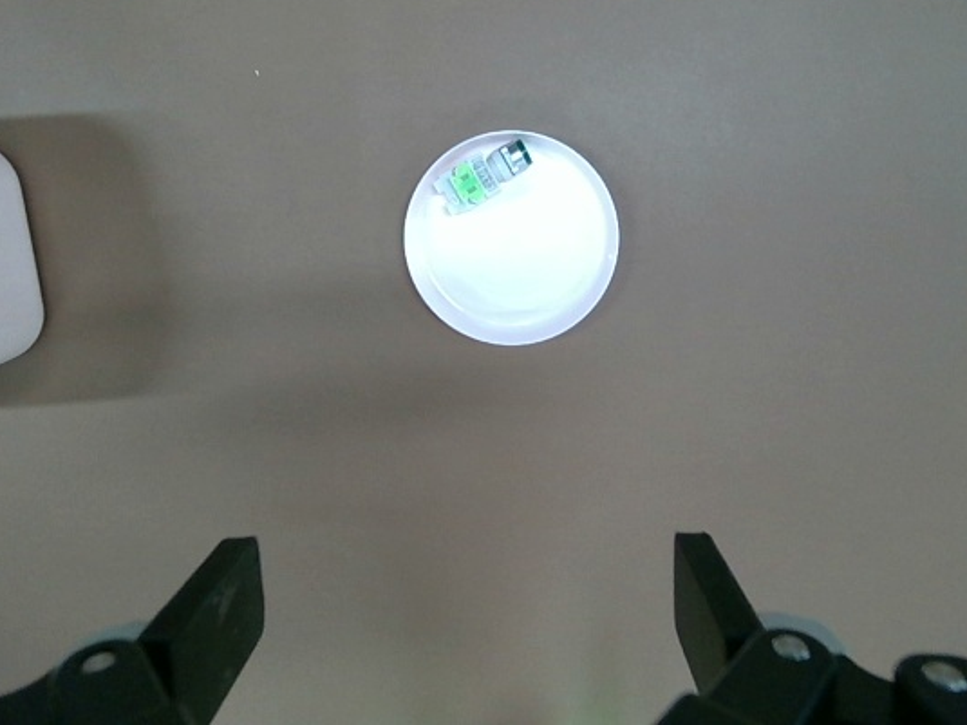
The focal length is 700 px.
Distance from the end of the fingers to the small green-and-silver component at (476, 178), please. Answer in inches. Roughly is fine. Just the number. -> 18
